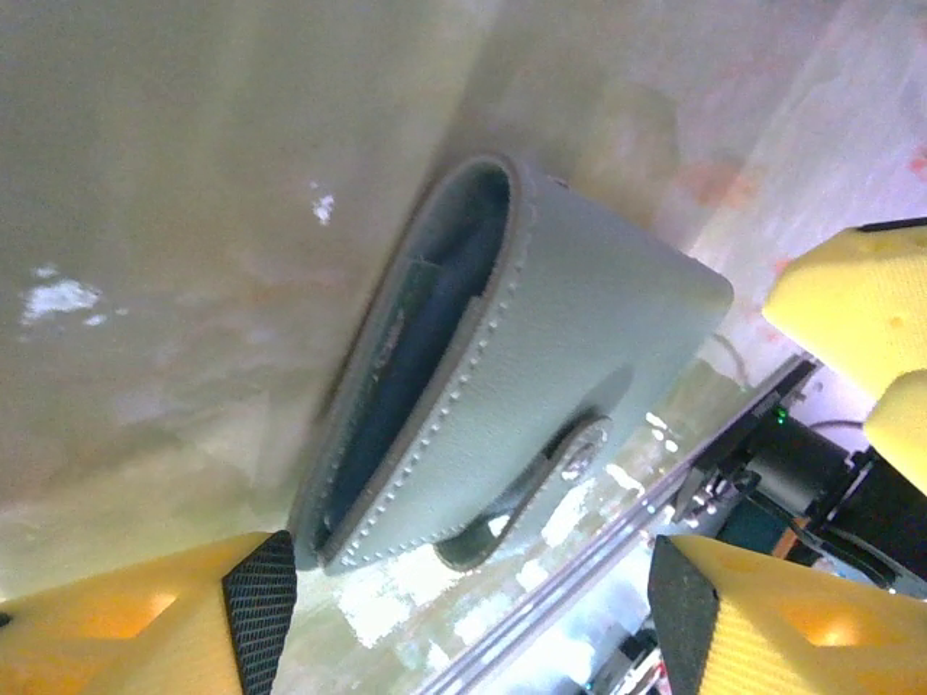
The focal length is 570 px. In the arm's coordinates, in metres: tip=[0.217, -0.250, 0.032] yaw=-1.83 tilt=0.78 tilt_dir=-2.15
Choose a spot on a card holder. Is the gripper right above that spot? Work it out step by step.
Card holder: at (536, 377)
Spot straight below the gripper: (436, 491)
Error right in the picture ≈ 0.020 m
Error up in the picture ≈ 0.017 m
Picture right, in the arm's axes = (cos(yaw), sin(yaw)) = (cos(-1.83), sin(-1.83)) = (-0.256, -0.967)
Picture up, in the arm's axes = (-sin(yaw), cos(yaw)) = (0.967, -0.256)
Move = error right × picture right + error up × picture up = 0.020 × (-0.256, -0.967) + 0.017 × (0.967, -0.256) = (0.011, -0.024) m
Goal = tip + move = (0.217, -0.250) + (0.011, -0.024) = (0.228, -0.274) m
Length of the move = √(0.011² + (-0.024)²) = 0.026 m
Lined up (within 0.02 m)? 0.026 ≥ 0.02, so no
